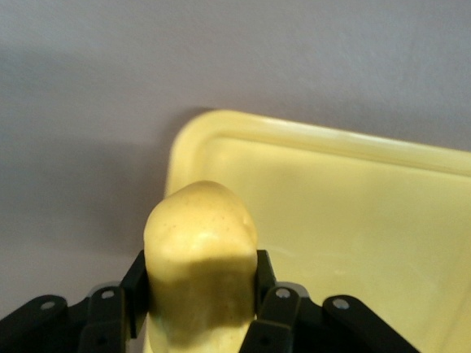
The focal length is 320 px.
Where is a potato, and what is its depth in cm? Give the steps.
Location: (200, 235)
Edges: (146, 267), (255, 267)
Apparent span = 255 − 146 = 109 px
True span ≈ 4.6 cm
Distance = focal length × true span ÷ apparent span = 320 × 4.6 ÷ 109 = 13.5 cm
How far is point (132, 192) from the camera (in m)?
0.25
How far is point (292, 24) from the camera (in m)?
0.23
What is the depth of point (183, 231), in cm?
12.6
